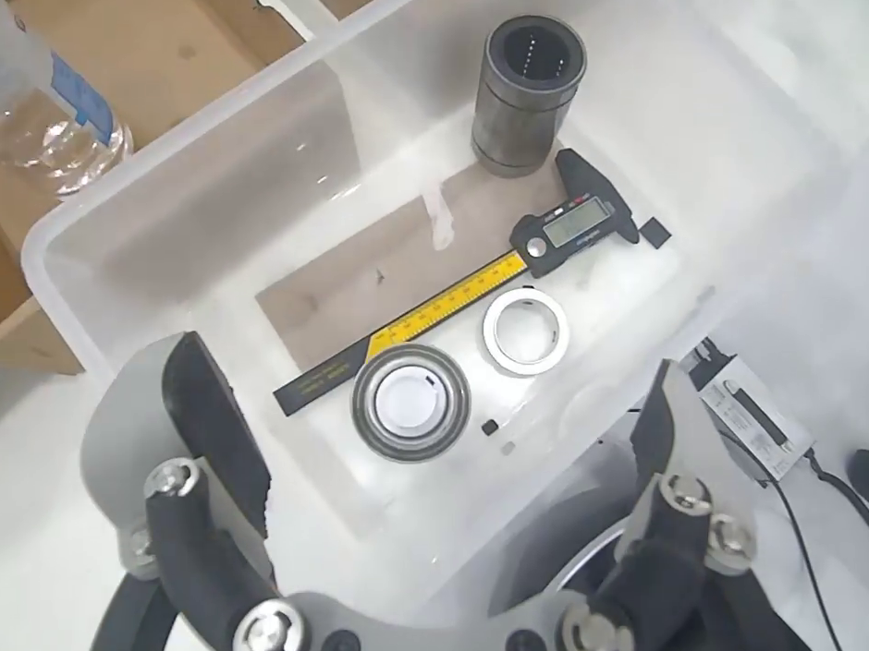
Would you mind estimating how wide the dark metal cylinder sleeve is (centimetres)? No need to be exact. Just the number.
5
